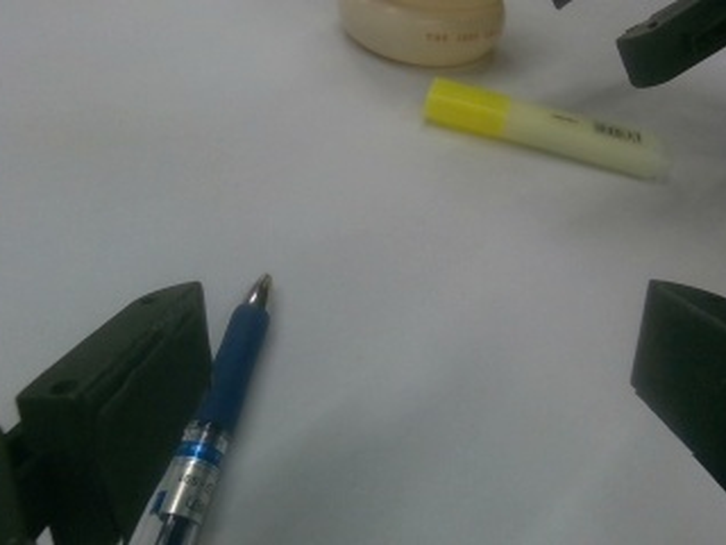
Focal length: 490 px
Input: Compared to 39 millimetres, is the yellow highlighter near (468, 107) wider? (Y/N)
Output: N
